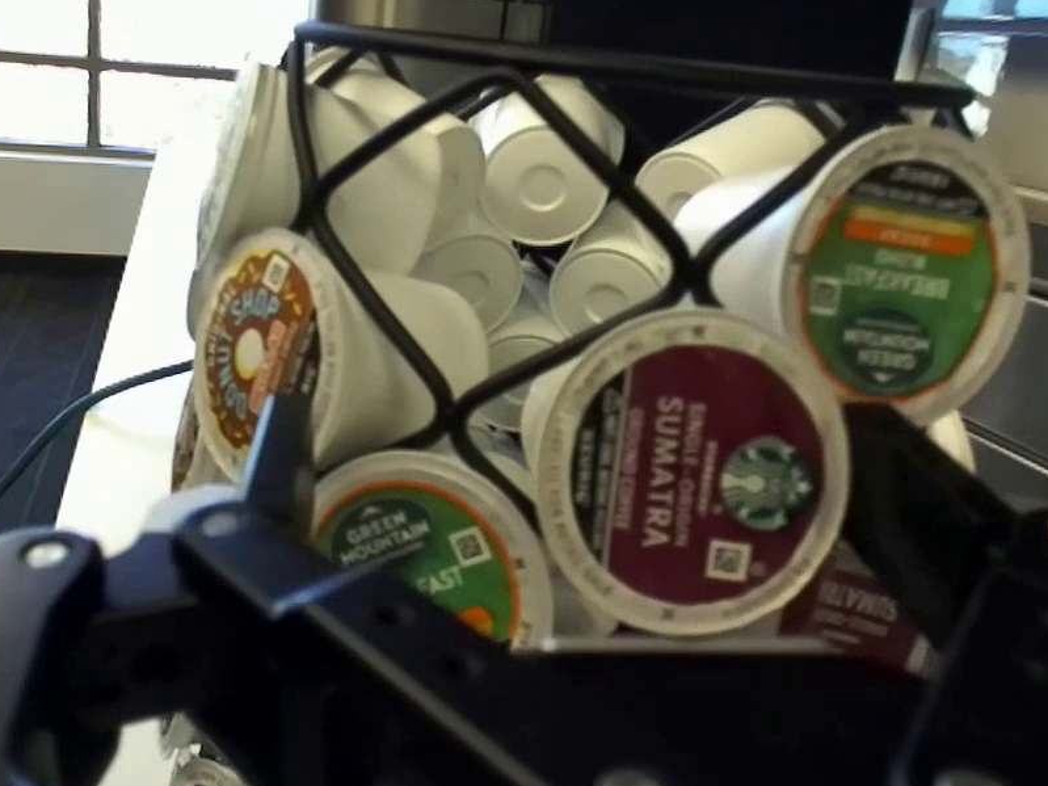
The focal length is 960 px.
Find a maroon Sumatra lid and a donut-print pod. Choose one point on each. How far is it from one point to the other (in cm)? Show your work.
Maroon Sumatra lid: pixel (693, 473), depth ≈ 14.5 cm
Donut-print pod: pixel (260, 343), depth ≈ 18.1 cm
Gap in the image plane ≈ 7.3 cm
Depth gap = 18.1 - 14.5 = 3.6 cm
Distance = √(gap in the image plane² + depth gap²) = √(7.3² + 3.6²) = 8.1 cm
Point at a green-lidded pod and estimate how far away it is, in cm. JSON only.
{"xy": [402, 538], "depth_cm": 16.4}
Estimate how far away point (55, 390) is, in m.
2.848
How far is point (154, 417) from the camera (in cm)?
63.8
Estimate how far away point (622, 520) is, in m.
0.148
